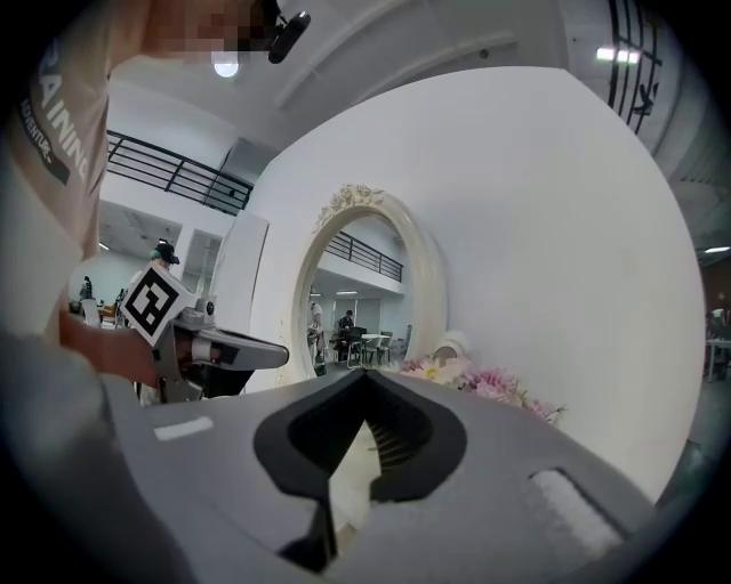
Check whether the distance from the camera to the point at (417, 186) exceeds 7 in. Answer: Yes.
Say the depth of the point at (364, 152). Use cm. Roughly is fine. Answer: The point at (364, 152) is at a depth of 58 cm.
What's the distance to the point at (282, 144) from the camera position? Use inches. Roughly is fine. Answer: From the viewpoint of this photo, the point at (282, 144) is 113 in away.
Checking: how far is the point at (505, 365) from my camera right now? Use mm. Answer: The estimated depth of the point at (505, 365) from the camera is 223 mm.
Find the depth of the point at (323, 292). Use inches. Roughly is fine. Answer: From where the picture was taken, the point at (323, 292) is about 23 in away.
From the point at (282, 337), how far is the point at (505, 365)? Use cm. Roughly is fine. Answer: Taking depth into account, the point at (282, 337) and the point at (505, 365) are 66 cm apart.
